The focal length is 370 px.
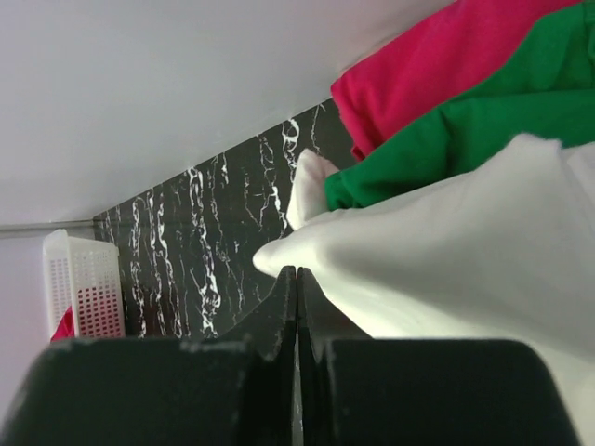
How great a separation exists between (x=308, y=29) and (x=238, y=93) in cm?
10.4

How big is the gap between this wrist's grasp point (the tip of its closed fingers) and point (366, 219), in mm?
41

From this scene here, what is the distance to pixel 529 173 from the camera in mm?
132

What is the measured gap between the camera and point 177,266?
0.615m

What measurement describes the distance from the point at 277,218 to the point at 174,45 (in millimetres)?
233

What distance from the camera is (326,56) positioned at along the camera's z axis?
282 millimetres

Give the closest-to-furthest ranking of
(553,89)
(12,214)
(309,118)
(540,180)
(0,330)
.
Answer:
(540,180), (553,89), (309,118), (12,214), (0,330)

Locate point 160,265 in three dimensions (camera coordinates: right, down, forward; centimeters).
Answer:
(-25.5, 6.9, 65.7)

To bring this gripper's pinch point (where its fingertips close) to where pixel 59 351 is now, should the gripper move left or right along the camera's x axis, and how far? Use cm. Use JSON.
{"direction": "left", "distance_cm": 2.1}

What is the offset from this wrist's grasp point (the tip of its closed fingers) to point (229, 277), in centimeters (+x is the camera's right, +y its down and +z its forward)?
(-9.9, 5.1, 36.1)

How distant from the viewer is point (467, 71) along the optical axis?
0.197 m

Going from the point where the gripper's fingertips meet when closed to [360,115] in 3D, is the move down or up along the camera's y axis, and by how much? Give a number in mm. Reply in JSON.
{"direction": "up", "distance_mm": 92}

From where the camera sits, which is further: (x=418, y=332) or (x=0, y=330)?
(x=0, y=330)

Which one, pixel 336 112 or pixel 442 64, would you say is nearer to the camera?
pixel 442 64

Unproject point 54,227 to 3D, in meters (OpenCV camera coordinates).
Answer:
(-0.613, 0.000, 0.895)

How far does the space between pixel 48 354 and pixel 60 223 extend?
3.362 ft

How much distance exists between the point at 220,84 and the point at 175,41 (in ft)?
0.235

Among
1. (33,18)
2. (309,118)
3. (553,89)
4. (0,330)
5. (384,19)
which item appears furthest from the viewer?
(0,330)

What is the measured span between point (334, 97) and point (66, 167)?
38.9 cm

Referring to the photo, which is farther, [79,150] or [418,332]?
[79,150]

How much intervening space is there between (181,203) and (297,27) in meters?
0.412

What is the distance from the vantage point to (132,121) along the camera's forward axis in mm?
348

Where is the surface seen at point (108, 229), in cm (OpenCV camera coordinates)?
(-44.5, 0.7, 83.4)

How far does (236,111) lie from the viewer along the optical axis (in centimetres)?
36.6

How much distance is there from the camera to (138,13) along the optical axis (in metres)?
0.198

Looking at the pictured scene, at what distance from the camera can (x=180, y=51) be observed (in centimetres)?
24.2

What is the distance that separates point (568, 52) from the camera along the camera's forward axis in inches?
6.11
